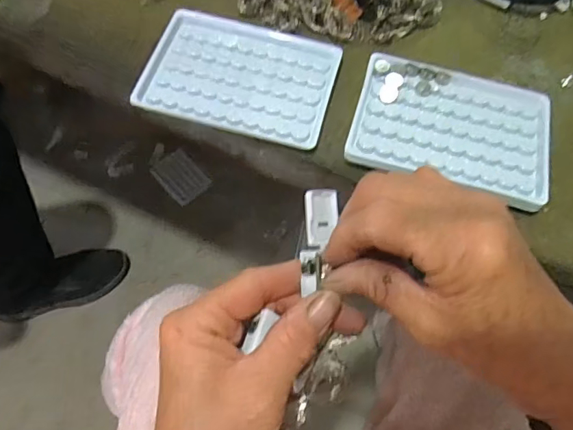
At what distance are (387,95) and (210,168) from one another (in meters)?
0.816

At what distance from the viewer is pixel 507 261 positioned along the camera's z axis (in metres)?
0.177

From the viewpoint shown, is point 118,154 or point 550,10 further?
point 118,154

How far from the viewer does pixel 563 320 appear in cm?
19.3

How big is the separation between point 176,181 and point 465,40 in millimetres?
828

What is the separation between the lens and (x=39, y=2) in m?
0.362

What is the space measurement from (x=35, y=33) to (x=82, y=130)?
79.1 cm

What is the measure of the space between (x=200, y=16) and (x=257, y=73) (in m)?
0.069

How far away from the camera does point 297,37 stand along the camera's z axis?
37.1 centimetres

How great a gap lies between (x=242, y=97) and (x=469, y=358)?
0.747 ft

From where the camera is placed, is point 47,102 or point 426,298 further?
point 47,102

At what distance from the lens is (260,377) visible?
21.2 centimetres

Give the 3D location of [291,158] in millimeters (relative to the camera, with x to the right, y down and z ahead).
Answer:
(4, -39, 331)

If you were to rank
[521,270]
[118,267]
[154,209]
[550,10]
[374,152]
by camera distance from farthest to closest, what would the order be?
1. [154,209]
2. [118,267]
3. [550,10]
4. [374,152]
5. [521,270]

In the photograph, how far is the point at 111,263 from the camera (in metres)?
1.001

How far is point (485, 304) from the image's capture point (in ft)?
0.598

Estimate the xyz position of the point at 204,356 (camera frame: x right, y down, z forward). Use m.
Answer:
(-0.036, 0.062, 0.212)

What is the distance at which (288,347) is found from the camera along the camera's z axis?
220 millimetres

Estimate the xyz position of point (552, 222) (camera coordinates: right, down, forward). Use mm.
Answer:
(175, 5, 318)

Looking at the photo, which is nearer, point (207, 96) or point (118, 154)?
point (207, 96)

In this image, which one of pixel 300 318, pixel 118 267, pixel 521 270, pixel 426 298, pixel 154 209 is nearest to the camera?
pixel 521 270

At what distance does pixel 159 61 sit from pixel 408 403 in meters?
0.391

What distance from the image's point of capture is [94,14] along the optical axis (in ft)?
1.204
